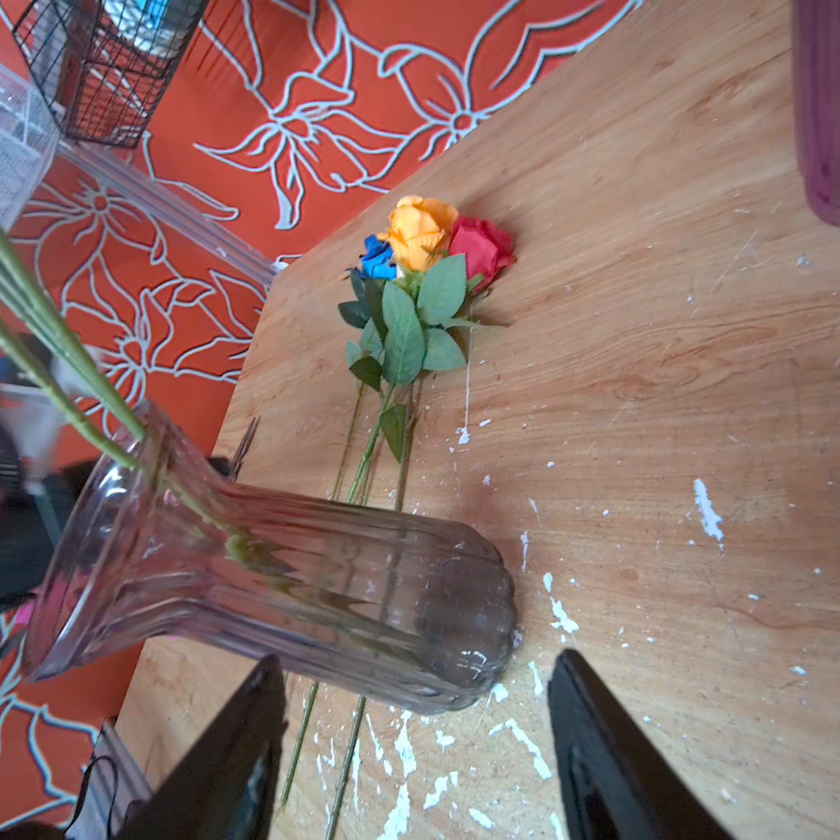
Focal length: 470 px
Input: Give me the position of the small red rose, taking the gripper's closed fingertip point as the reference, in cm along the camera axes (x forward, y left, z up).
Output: (27.9, -4.9, 17.3)
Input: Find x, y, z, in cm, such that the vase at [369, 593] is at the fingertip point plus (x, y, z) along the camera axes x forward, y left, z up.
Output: (12.2, 2.3, -3.0)
